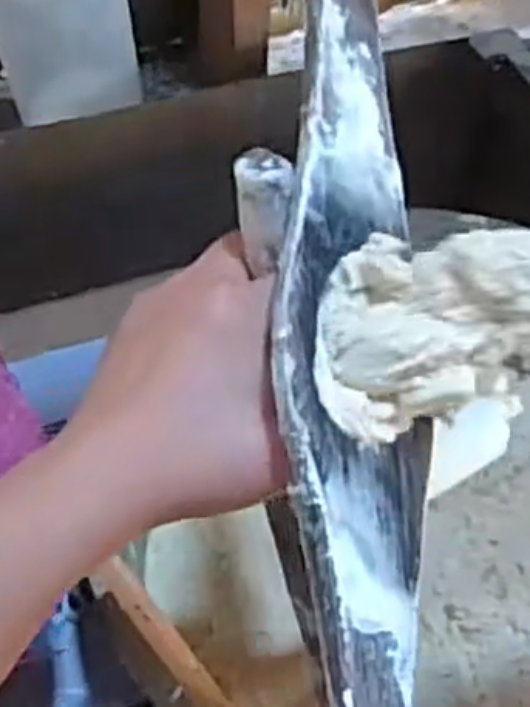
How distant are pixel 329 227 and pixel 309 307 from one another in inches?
1.14

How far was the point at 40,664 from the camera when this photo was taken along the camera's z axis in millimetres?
694

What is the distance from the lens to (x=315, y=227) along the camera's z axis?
0.311 meters

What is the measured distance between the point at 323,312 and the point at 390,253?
2.5 cm

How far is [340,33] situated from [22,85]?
52.1cm

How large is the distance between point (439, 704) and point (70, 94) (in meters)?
0.521

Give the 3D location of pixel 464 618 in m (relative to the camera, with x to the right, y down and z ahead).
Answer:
(0.126, 0.169, 0.660)

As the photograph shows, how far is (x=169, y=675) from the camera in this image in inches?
20.21

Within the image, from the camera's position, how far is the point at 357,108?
1.103ft

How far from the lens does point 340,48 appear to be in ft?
1.111

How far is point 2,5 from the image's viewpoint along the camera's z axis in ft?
2.451

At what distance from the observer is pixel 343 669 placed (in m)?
0.277

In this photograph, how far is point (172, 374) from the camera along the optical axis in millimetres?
325

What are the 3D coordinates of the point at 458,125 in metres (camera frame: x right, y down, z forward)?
(0.167, -0.197, 0.931)

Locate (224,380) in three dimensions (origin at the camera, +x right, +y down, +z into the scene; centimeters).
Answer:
(-1.3, 0.9, 31.8)

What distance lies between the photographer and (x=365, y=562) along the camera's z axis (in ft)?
0.951
